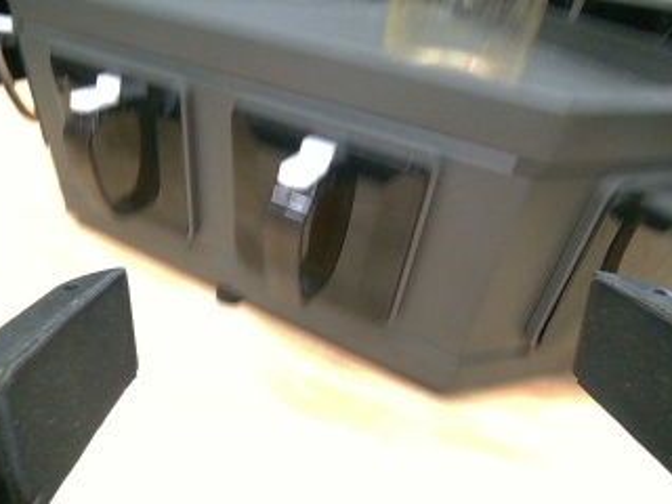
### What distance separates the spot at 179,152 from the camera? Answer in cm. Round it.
20 centimeters

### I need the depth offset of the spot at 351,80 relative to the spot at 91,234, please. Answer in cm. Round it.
-13 centimeters

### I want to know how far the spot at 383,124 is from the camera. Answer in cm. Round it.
16 centimeters

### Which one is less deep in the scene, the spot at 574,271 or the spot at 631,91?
the spot at 574,271

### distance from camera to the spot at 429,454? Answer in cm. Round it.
19 centimeters

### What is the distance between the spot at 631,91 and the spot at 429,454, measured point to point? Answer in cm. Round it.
20 centimeters

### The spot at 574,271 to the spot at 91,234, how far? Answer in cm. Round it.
27 centimeters

